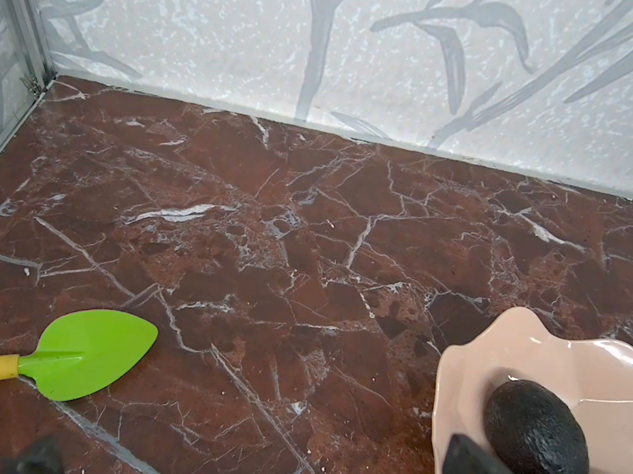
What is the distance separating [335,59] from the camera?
534mm

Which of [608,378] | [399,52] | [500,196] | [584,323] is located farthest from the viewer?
[500,196]

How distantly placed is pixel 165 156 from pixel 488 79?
0.431 metres

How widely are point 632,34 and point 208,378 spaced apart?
0.596 metres

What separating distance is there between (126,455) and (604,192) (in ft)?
2.285

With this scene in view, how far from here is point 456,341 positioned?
0.427 metres

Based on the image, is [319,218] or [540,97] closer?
[319,218]

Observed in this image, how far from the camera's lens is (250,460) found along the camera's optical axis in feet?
1.012

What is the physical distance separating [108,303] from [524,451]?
0.364 metres

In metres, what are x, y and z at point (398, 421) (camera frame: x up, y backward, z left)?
(-0.152, -0.363, -0.067)

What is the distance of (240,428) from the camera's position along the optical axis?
0.319 meters

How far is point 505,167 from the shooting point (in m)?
0.646

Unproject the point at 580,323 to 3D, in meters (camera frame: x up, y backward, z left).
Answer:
(-0.089, -0.487, -0.283)

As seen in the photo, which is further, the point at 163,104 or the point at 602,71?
the point at 602,71

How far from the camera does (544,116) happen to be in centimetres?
59.8

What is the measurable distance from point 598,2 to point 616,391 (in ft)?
1.273

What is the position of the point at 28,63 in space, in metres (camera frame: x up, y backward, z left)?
(0.230, -0.490, 0.406)

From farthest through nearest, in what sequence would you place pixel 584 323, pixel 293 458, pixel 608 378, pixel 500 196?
pixel 500 196
pixel 584 323
pixel 608 378
pixel 293 458

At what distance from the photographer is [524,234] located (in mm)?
547

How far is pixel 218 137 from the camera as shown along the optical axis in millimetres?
505

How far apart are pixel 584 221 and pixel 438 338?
0.308m

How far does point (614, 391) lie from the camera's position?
15.46 inches

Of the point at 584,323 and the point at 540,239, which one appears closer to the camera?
the point at 584,323
